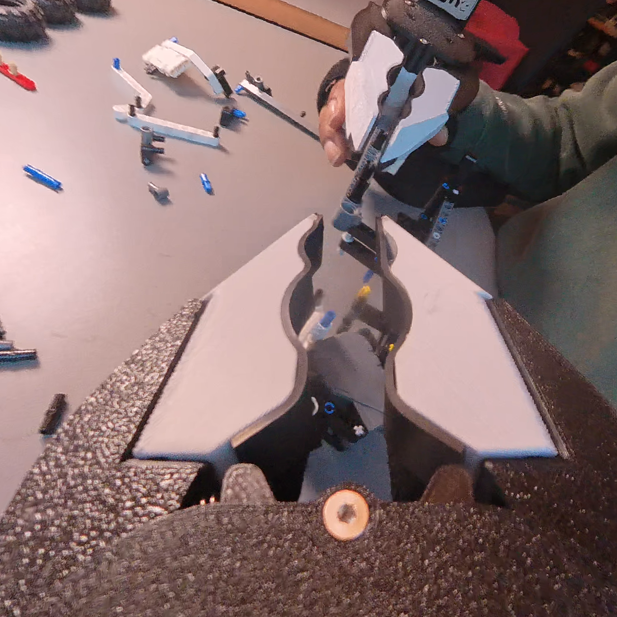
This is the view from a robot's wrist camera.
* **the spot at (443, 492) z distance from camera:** 5.9 centimetres.
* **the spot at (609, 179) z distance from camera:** 25.5 centimetres.
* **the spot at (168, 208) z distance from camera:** 28.2 centimetres.
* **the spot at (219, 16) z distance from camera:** 52.8 centimetres.
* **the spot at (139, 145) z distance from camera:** 31.5 centimetres.
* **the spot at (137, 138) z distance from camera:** 32.0 centimetres.
